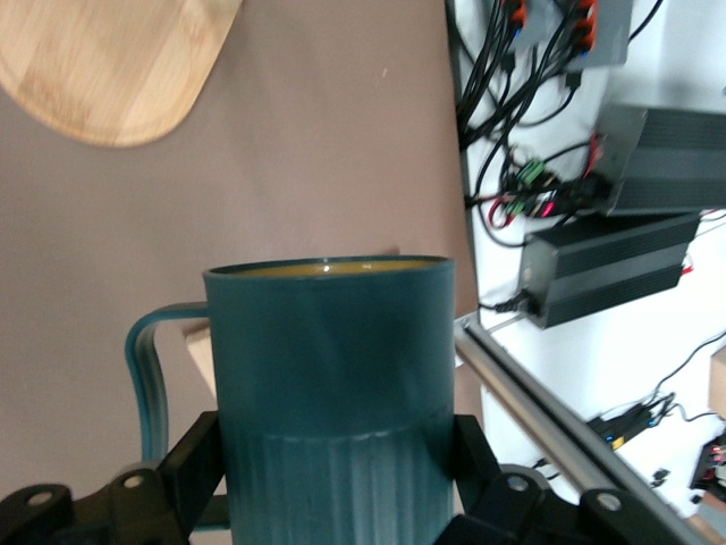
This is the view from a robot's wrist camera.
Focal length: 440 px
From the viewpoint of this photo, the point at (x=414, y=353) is 4.6 inches away.
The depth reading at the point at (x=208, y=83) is 13.6 inches.
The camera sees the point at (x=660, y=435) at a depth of 39.3 inches.
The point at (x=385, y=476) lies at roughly 4.6 inches from the camera.
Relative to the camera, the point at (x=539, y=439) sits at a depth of 17.0 inches.
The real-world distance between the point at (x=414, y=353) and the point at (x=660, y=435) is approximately 45.4 inches.
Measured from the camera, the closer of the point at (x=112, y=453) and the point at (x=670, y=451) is the point at (x=112, y=453).
